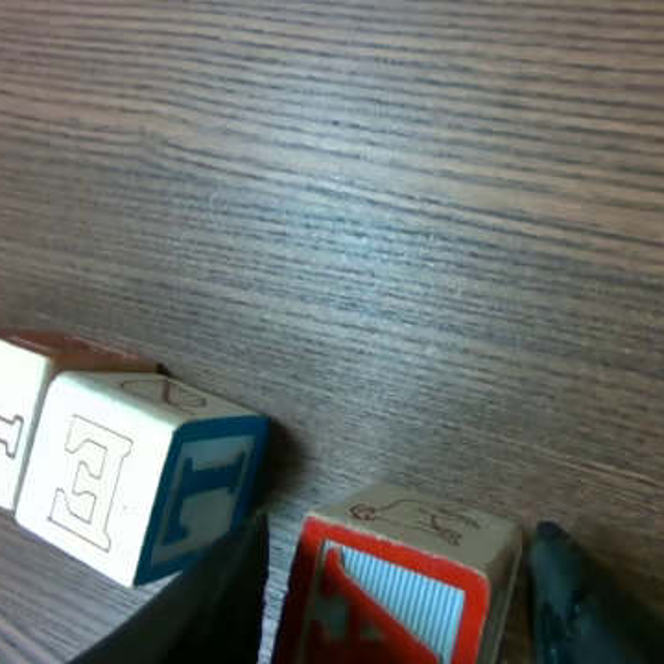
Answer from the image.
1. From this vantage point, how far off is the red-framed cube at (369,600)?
about 0.084m
